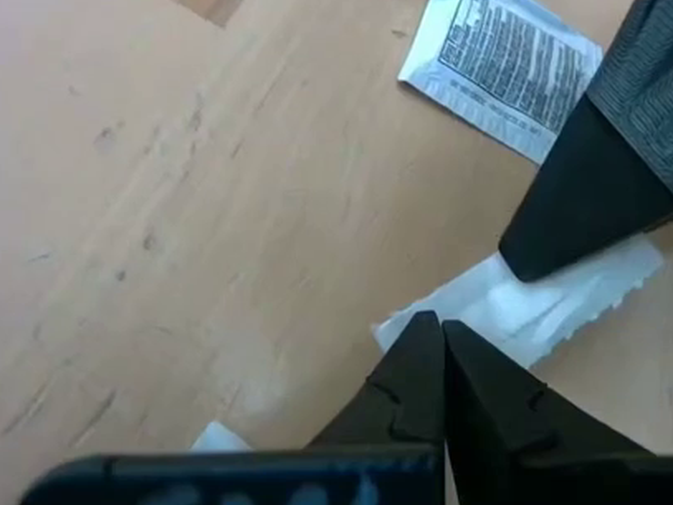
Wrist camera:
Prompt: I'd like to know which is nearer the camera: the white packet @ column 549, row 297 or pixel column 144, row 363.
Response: Pixel column 144, row 363 is closest.

